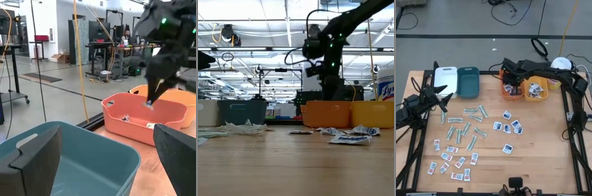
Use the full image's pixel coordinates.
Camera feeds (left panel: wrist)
Question: depth of pixel (x=32, y=93)
[metres] Answer in JSON.
Answer: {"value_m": 2.93}

Question: depth of pixel (x=100, y=8)
[metres] Answer in JSON.
Answer: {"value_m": 4.63}

Question: depth of pixel (x=77, y=114)
[metres] Answer in JSON.
Answer: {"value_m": 2.19}

